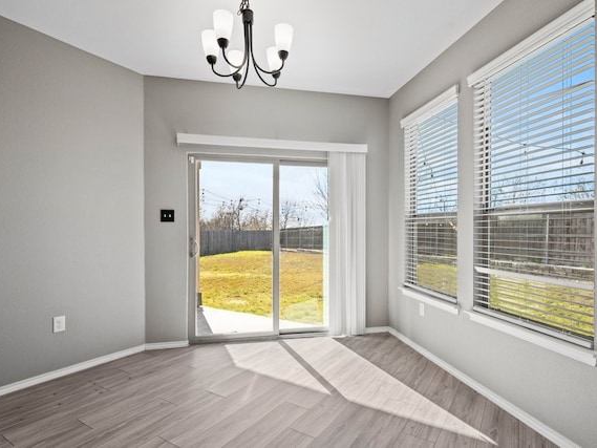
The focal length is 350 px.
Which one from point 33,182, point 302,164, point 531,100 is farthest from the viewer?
point 302,164

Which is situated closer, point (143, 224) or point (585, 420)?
point (585, 420)

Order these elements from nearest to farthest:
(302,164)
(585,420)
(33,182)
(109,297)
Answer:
(585,420) < (33,182) < (109,297) < (302,164)

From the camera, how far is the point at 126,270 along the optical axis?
133 inches

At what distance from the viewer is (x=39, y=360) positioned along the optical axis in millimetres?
2818

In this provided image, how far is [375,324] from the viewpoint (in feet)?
13.0

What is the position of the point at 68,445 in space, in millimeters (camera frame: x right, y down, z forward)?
(-1291, 1247, 2019)

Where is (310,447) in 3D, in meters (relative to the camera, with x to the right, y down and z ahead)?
(0.07, 1.24, 1.93)

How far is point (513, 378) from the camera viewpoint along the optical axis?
7.16 ft

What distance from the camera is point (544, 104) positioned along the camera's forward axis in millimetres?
2011

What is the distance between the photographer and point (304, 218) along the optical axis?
3.88 m

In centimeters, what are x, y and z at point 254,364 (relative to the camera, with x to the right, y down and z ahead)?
(-38, 124, 308)

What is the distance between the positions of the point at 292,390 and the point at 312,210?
1.92 meters

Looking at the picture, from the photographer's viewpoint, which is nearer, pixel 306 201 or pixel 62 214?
pixel 62 214

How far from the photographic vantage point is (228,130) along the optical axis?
3636 mm

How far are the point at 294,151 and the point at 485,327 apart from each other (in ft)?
8.10

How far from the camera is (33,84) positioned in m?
2.76

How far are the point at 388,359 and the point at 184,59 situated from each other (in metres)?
3.28

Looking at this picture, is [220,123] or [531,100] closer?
[531,100]

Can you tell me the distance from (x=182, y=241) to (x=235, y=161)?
1.00 metres

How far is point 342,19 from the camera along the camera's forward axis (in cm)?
252

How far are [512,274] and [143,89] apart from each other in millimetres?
3580

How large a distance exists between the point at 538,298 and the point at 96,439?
8.99ft
